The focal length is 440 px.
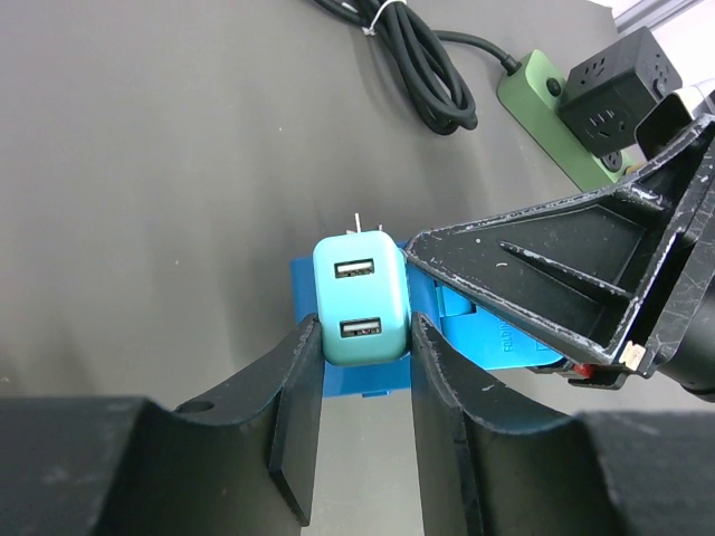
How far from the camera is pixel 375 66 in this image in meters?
0.293

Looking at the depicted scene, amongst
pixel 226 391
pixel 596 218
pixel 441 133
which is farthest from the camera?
pixel 441 133

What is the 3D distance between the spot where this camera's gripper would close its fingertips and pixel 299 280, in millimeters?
46

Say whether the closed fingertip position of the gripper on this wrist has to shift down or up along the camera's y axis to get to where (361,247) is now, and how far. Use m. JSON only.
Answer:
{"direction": "up", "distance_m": 0.025}

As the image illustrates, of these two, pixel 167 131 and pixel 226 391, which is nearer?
pixel 226 391

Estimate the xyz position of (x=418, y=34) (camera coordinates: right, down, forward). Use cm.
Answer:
(3.5, -14.8, 27.3)

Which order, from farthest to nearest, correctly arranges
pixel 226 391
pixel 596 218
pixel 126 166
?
pixel 126 166, pixel 596 218, pixel 226 391

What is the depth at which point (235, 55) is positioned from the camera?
23.8 centimetres

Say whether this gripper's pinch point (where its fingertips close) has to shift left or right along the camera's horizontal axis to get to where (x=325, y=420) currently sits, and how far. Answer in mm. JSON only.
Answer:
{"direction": "left", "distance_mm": 20}

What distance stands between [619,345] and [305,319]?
108mm

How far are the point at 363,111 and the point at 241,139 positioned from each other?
0.285ft

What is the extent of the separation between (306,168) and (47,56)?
0.414 ft

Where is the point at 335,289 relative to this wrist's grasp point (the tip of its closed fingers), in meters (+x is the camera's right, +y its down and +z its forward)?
(-0.009, -0.013, -0.020)

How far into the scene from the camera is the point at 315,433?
123 millimetres

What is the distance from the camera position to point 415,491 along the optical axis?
9.51 inches

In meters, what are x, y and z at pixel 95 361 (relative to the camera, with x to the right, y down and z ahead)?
(-0.109, 0.038, 0.176)

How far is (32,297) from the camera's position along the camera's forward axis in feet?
0.554

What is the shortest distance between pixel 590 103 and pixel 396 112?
6.00 inches

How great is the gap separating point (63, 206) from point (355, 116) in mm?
168

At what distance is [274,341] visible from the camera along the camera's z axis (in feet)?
0.713

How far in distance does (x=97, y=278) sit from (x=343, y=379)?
0.112 metres

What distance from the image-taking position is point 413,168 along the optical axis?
0.291 metres

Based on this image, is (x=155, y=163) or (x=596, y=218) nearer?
(x=596, y=218)

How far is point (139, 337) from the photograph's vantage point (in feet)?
0.609

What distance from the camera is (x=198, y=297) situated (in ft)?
0.662

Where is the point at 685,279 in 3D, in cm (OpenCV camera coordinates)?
(11.4, 0.4, 15.3)

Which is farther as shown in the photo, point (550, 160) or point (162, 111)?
point (550, 160)
